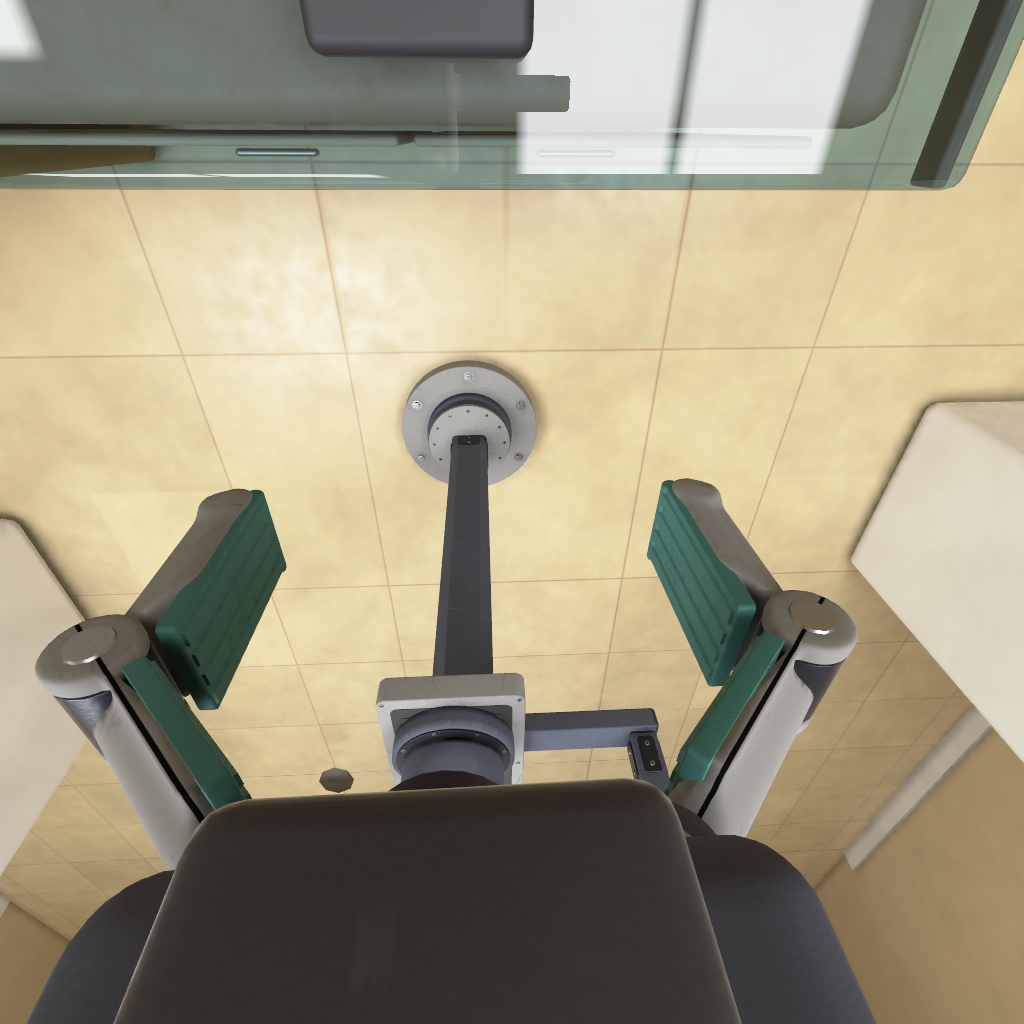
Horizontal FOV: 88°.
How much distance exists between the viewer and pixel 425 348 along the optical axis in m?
1.318

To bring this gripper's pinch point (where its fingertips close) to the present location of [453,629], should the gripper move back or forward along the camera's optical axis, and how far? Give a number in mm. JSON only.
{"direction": "forward", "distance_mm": 687}

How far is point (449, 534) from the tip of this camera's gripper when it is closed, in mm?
898

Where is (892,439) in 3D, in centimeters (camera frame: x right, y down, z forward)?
(111.8, -21.3, 154.7)

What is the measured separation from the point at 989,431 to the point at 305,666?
224.9 centimetres

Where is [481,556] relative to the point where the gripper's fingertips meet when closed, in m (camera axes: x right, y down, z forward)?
(-0.045, 0.079, 0.832)

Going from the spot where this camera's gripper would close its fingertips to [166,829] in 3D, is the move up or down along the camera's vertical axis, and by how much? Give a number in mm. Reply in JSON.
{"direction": "down", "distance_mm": 40}

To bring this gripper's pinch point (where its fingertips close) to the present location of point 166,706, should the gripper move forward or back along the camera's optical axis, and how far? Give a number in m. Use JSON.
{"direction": "back", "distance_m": 0.058}

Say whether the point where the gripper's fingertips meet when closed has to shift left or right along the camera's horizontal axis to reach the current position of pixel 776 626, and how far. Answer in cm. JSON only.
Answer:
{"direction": "right", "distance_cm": 5.7}

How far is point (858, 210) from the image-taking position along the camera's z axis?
1185 mm

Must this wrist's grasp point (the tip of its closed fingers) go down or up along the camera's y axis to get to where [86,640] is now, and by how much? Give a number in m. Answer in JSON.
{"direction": "down", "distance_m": 0.018}

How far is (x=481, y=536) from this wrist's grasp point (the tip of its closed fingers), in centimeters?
88.2

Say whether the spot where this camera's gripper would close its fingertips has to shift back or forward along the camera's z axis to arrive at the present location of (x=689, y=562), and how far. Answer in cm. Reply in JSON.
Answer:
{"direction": "back", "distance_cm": 1.9}

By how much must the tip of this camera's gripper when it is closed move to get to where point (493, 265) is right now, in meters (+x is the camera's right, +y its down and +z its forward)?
(-0.032, -0.571, 1.077)

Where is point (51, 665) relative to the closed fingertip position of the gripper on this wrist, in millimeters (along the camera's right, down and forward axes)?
(-61, 21, -53)

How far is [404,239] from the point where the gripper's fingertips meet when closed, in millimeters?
1224

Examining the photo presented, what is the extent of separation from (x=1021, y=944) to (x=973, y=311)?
2706mm

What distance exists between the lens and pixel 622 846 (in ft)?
0.103

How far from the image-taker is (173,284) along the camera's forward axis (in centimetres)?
120.2

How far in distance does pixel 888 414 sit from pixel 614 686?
1379 mm
